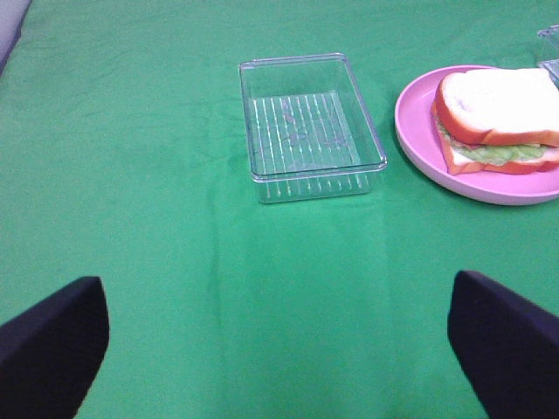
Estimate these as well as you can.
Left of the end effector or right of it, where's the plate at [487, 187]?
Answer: Right
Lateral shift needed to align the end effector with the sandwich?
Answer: 0.230 meters right
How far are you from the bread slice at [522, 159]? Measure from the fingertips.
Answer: About 0.422 meters
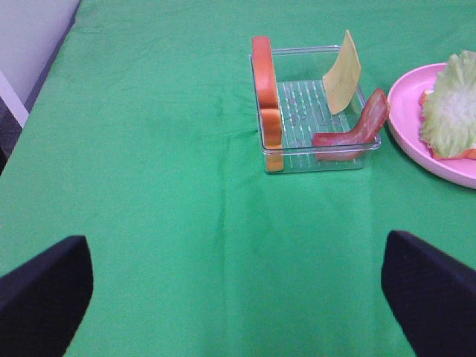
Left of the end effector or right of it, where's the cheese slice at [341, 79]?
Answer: Right
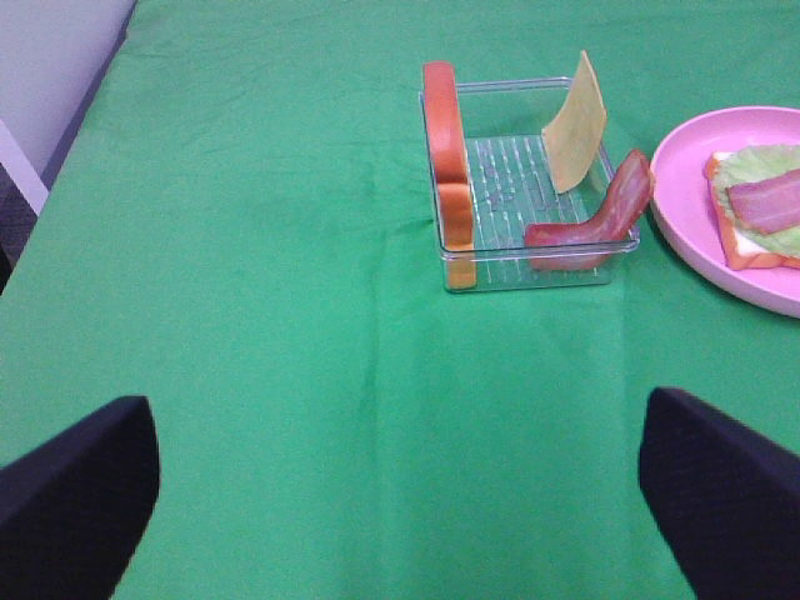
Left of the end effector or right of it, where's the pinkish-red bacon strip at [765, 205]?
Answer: Right
